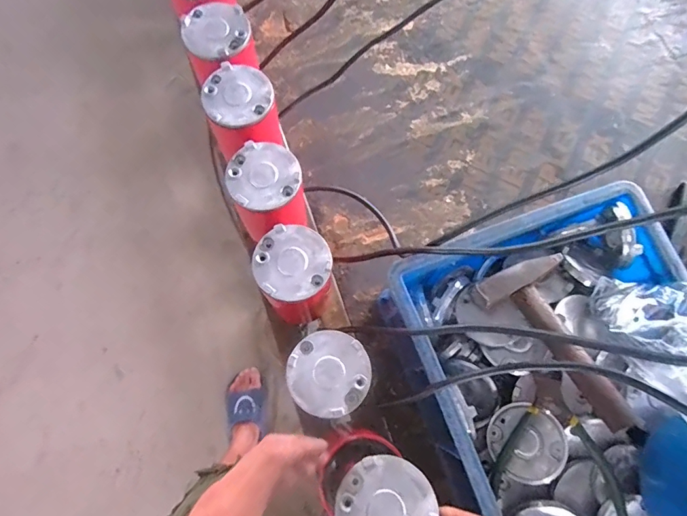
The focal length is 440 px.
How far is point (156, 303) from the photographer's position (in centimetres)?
143.2

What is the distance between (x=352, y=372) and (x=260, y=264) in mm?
133

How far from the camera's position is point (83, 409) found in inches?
52.91

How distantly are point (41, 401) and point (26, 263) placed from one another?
0.447m

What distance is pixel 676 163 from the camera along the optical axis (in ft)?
2.162

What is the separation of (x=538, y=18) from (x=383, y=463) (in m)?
0.739

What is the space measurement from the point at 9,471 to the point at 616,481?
5.367 feet

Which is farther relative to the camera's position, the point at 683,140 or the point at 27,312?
the point at 27,312

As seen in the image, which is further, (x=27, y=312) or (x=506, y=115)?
(x=27, y=312)

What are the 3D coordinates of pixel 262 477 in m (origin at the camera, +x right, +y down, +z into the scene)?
(-0.055, 0.148, 0.296)

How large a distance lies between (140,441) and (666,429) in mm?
1305

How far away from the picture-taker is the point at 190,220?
57.87 inches

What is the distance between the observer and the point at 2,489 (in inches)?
51.99

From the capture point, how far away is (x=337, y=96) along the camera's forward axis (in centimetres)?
66.9

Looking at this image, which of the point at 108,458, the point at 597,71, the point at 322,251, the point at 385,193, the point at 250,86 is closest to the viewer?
the point at 322,251

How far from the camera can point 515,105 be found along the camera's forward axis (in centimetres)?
67.5

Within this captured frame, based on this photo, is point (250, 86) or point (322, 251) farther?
point (250, 86)

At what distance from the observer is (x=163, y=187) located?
1.473 metres

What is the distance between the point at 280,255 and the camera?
422 millimetres

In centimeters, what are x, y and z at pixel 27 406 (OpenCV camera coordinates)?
(-97.9, 46.2, 135.4)

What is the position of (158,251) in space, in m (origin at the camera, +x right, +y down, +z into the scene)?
(-0.624, -0.021, 1.468)

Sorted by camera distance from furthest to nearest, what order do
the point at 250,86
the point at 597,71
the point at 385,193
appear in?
1. the point at 597,71
2. the point at 385,193
3. the point at 250,86

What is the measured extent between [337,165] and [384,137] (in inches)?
3.28
